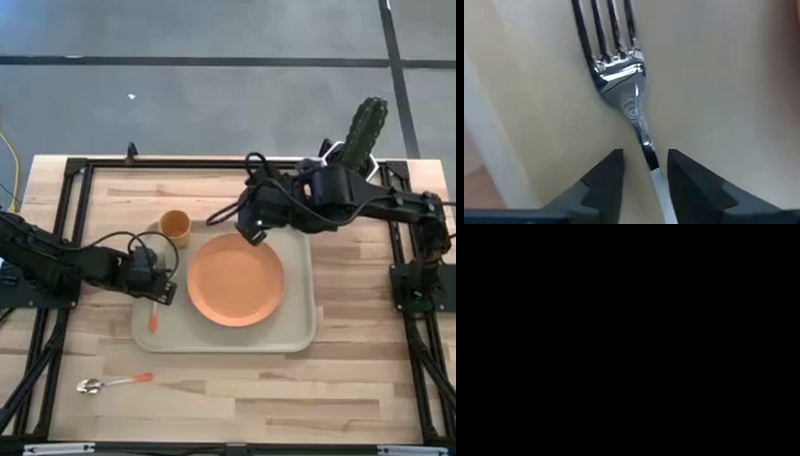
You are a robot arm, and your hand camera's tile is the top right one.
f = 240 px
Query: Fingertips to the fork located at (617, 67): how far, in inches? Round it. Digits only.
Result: 2
